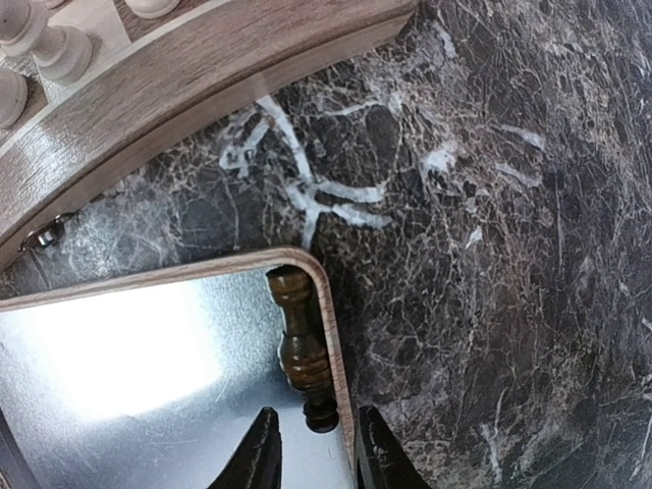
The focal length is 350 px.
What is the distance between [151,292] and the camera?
10.7 cm

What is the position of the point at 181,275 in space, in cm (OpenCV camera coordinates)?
(-4.1, 0.9, 10.1)

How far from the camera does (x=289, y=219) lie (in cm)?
11.1

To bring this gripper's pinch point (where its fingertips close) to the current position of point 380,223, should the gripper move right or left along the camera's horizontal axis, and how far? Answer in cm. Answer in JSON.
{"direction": "right", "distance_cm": 2.1}

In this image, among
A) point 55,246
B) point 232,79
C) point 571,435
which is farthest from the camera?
point 571,435

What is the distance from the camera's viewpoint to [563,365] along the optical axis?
0.129 meters

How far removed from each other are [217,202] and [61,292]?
66 mm

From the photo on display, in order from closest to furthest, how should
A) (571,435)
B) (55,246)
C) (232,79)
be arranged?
(232,79) → (55,246) → (571,435)

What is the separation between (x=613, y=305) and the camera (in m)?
0.130

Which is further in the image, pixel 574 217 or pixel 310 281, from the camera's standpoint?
pixel 574 217

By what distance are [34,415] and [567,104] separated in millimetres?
271

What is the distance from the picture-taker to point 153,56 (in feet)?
0.255

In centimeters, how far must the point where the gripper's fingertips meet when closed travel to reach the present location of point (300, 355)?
2.1

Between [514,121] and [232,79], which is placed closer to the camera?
[232,79]

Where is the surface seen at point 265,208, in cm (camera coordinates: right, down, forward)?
(-1.6, -1.2, 11.0)

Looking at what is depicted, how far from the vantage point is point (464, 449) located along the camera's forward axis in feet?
0.419

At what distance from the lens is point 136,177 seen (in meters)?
0.104

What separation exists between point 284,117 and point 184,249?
53 mm

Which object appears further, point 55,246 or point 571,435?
point 571,435

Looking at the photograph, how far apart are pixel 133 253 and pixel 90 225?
2.0cm

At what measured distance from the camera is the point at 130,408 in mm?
110

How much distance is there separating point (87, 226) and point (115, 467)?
103mm

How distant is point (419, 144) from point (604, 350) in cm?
14.6

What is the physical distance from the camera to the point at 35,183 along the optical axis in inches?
3.05

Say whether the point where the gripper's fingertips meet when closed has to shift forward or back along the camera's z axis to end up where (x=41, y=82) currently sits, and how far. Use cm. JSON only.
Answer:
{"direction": "back", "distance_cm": 1.9}

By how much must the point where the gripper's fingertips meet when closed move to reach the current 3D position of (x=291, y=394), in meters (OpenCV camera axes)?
(-0.009, 0.001, 0.022)

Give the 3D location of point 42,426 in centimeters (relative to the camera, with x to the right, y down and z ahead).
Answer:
(-12.2, 8.0, 10.7)
